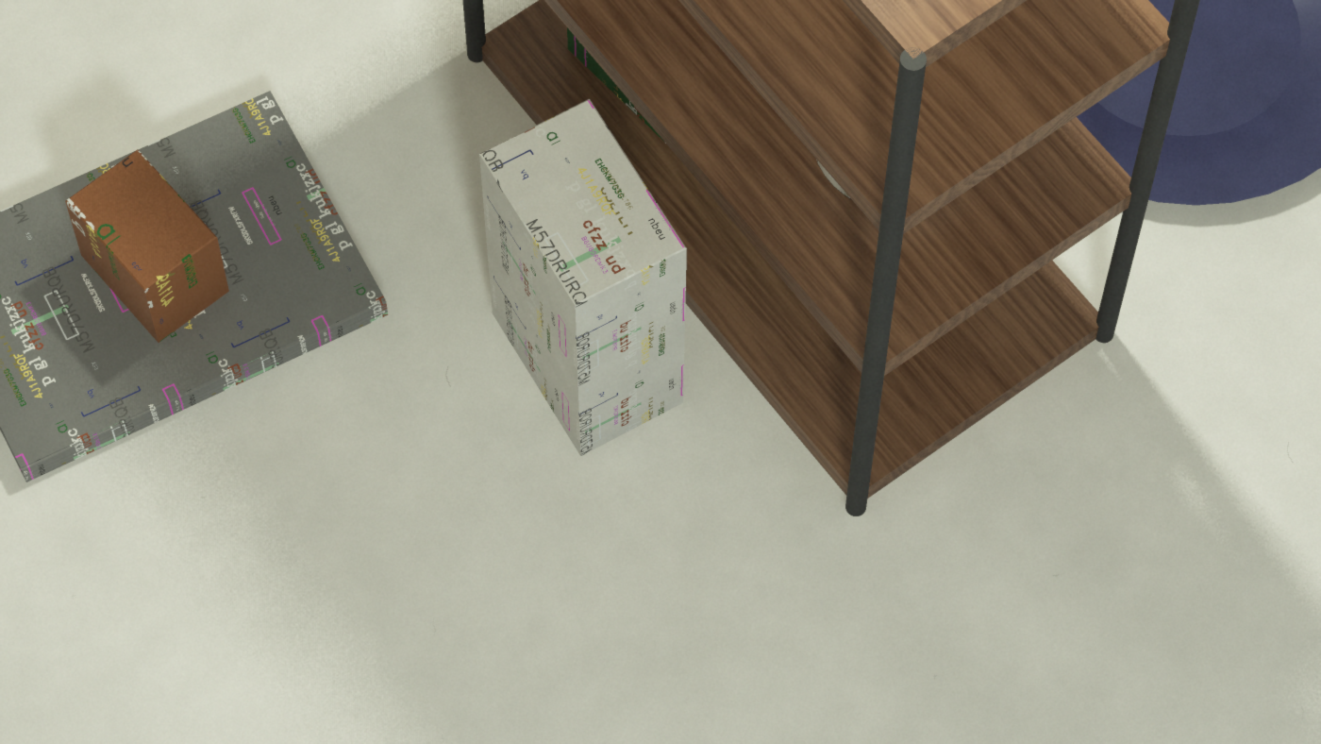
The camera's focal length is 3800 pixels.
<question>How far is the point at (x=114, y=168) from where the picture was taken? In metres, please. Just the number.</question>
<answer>1.99</answer>
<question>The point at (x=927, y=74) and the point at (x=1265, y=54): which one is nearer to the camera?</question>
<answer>point at (x=927, y=74)</answer>
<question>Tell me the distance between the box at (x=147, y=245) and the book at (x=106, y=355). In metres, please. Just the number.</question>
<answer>0.08</answer>
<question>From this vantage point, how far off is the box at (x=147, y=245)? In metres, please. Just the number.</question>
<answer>1.97</answer>
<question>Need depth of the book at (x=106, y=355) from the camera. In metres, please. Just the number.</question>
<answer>2.01</answer>
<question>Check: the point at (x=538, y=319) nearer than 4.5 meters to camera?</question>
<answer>yep</answer>
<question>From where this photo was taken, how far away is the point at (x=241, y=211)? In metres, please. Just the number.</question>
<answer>2.05</answer>
